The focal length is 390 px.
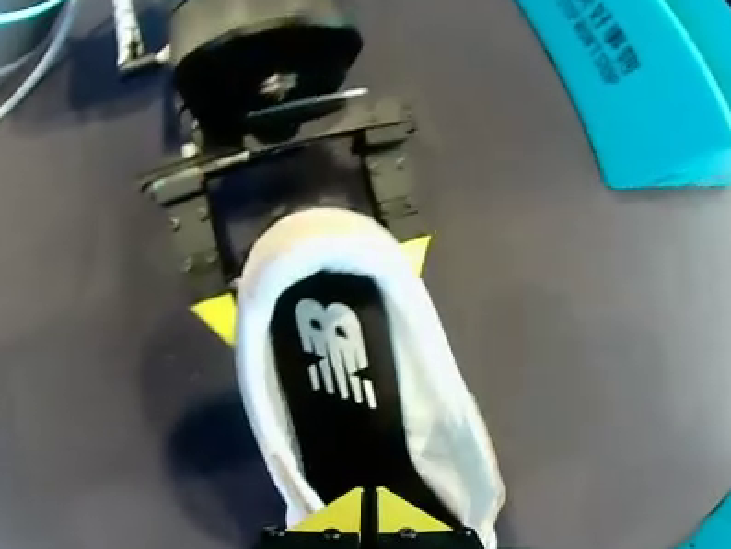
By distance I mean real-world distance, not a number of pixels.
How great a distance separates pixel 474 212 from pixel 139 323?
23.4cm

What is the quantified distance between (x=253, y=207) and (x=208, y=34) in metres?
0.15

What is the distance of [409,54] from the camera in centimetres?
27.6

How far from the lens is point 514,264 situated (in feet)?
0.86

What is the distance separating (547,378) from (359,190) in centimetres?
18.7

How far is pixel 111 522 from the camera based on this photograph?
187 mm

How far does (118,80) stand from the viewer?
0.775 ft

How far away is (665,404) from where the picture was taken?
0.891 ft

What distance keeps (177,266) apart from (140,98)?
0.464 feet

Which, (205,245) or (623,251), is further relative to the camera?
(623,251)

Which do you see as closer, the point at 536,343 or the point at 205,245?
the point at 205,245

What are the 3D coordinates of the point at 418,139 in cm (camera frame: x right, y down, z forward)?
(3.7, -9.8, 26.4)

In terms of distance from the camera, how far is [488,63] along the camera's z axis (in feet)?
0.94

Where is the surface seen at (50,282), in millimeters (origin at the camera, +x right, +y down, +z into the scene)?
(-220, -7, 207)

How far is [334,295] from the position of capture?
0.18 metres

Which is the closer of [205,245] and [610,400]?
[205,245]

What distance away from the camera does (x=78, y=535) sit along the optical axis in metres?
0.18

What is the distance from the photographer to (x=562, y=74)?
0.29 metres

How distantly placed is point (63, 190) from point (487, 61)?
0.35 meters

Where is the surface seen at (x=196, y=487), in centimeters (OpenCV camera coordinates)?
(-11.1, 13.1, 20.3)

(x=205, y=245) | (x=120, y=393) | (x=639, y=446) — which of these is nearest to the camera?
(x=205, y=245)

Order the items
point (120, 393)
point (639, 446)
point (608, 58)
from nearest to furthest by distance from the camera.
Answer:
point (120, 393) → point (608, 58) → point (639, 446)

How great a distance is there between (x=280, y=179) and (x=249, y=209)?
28mm
